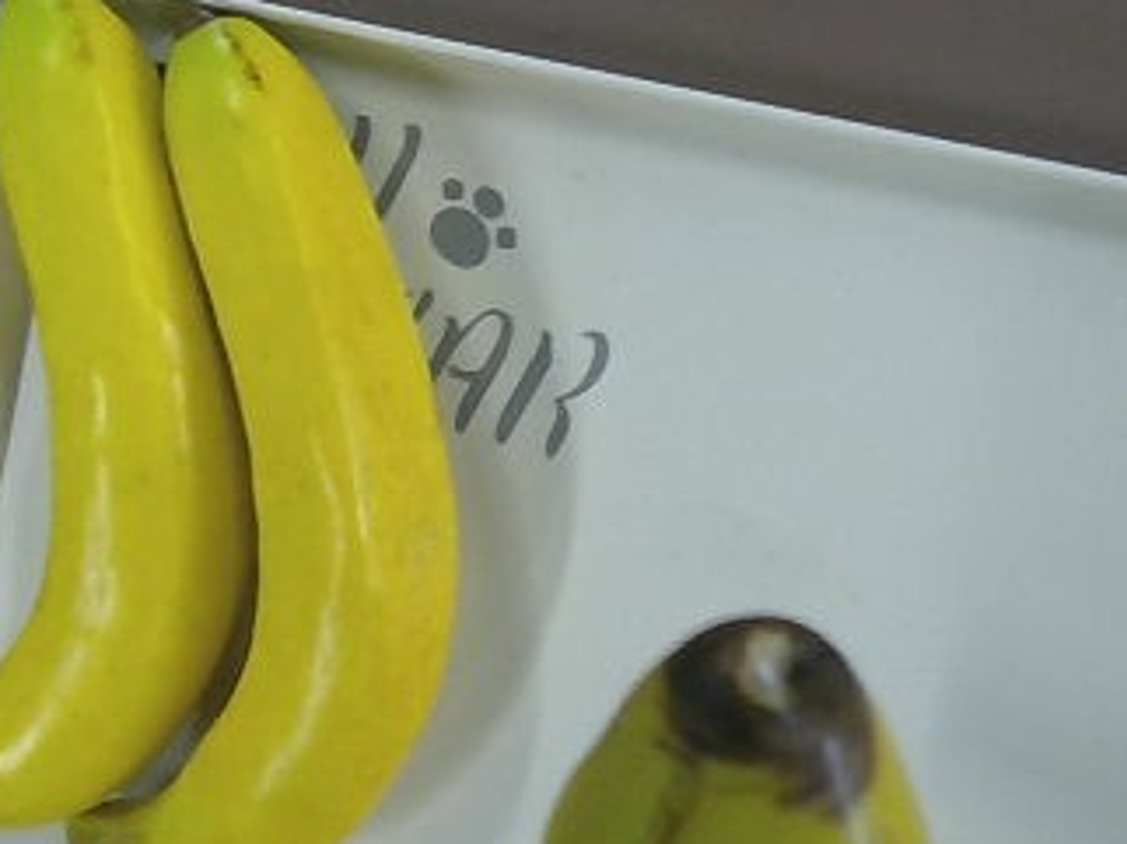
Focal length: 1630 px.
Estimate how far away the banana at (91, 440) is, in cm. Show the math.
Physical size ≈ 15.1 cm
Edge pixels: (5, 825), (160, 135)
Size in pixels = sqrt((160 - 5)^2 + (825 - 135)^2) = 707 px
Depth = focal length * physical size / size in pixels = 1630 * 15.1 / 707 = 34.8 cm
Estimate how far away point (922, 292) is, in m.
0.337
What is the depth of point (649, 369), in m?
0.350
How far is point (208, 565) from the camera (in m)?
0.338
